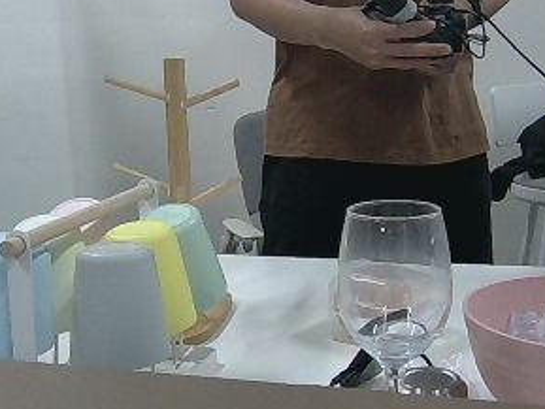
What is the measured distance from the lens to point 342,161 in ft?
4.704

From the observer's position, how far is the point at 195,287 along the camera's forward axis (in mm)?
745

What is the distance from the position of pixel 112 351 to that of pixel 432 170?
2.994 feet

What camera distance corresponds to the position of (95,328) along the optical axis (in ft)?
2.033

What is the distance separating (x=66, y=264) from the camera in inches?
27.80

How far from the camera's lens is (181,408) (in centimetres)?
49.6

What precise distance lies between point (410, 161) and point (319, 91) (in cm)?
18.5

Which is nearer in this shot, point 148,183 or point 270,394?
point 270,394

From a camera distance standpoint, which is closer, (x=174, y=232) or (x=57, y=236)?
(x=57, y=236)

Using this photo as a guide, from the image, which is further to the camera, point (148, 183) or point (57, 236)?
point (148, 183)

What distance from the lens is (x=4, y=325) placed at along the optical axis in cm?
64.8

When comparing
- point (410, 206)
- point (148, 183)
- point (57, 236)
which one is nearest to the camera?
point (410, 206)

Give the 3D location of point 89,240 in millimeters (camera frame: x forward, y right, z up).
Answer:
(735, -153, -30)

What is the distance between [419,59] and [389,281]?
0.768 m

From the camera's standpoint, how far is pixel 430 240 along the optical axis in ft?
1.819

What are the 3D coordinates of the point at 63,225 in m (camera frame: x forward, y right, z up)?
(0.674, -0.161, -0.016)

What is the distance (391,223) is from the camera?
1.805 ft

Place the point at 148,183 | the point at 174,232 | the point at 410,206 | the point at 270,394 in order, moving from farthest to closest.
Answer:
the point at 148,183
the point at 174,232
the point at 410,206
the point at 270,394

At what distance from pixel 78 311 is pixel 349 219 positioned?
20.9 centimetres

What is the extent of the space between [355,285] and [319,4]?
0.929 m

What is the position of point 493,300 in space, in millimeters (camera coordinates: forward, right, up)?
(727, 183, -80)

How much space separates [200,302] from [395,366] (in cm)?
22.6

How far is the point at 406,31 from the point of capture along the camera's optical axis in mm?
1226
